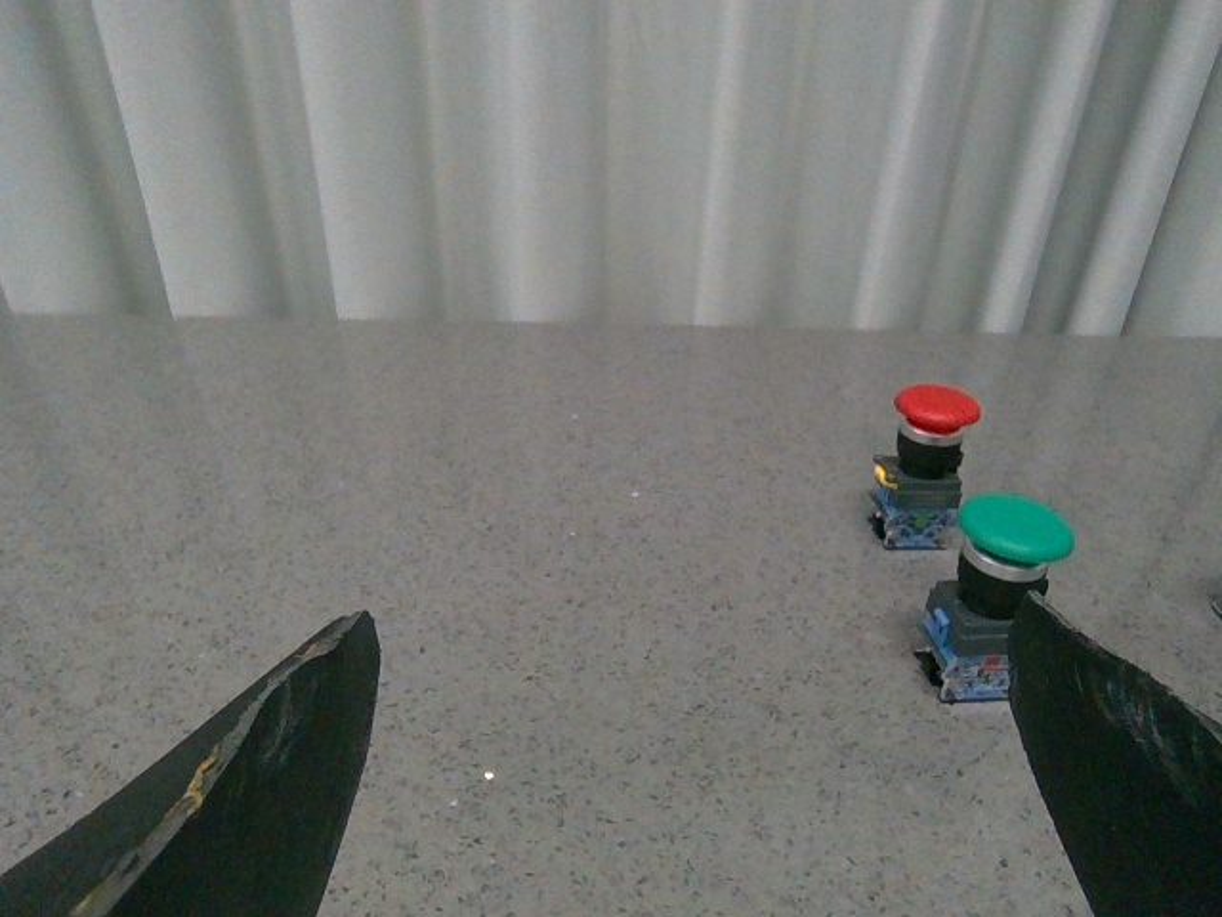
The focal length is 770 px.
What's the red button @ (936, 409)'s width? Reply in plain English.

For the red button @ (936, 409), the width is 1.4 inches.

